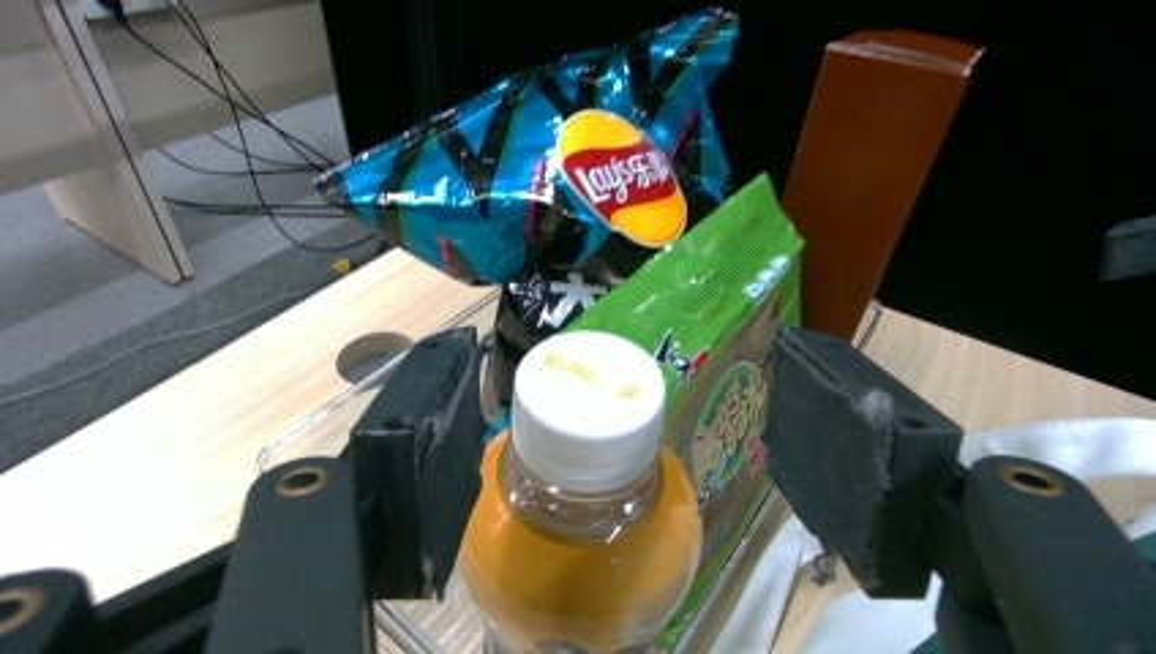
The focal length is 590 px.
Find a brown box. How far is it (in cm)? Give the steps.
Location: (892, 74)
Endpoints: (799, 146), (915, 196)
Size in the image = sqrt((915 - 799)^2 + (196 - 146)^2) = 126 px
Real size: about 4.7 cm
Depth = focal length * real size / size in the image = 590 * 4.7 / 126 = 22.0 cm
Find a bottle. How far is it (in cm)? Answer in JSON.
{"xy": [584, 530], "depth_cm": 12.0}
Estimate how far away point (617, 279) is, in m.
0.20
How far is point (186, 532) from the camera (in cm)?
27.1
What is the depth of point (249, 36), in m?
1.34
